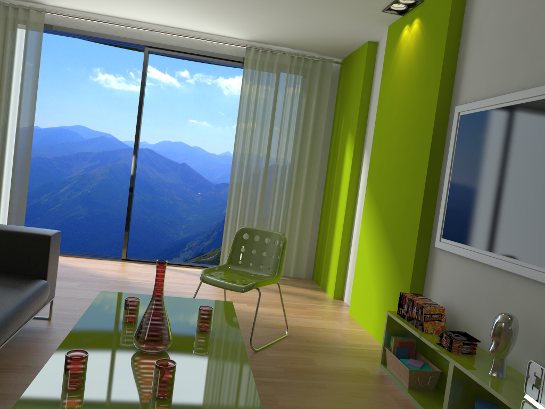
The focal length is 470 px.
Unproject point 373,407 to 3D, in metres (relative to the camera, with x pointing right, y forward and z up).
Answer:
(0.55, 2.55, -1.10)

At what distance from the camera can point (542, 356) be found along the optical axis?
2.15 metres

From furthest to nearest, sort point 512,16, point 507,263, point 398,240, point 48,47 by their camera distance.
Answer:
point 48,47 → point 398,240 → point 512,16 → point 507,263

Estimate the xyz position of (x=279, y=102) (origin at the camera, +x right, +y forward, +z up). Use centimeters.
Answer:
(8, 539, 116)

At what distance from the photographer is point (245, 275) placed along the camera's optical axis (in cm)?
357

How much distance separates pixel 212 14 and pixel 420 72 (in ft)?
7.02

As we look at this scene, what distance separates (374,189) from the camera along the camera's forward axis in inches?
162

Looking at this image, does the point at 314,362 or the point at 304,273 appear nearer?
the point at 314,362

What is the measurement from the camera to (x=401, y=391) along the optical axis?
2.81 meters

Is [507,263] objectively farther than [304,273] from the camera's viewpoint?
No

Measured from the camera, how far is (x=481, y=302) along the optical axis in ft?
8.64

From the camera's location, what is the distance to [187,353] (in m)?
2.08

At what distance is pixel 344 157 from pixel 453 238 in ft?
7.39

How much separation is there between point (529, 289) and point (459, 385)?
588 mm

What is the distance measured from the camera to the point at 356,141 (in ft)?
15.7

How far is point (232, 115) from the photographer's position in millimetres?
11499

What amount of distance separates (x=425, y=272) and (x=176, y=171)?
895 centimetres

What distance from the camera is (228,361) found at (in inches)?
80.6

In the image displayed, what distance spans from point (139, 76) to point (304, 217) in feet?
23.9

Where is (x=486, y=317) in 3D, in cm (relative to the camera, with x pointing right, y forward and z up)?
(117, 258, -62)

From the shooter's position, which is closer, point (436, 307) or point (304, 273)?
point (436, 307)

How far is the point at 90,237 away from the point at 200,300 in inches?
354

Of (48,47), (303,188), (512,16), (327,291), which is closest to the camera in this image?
(512,16)
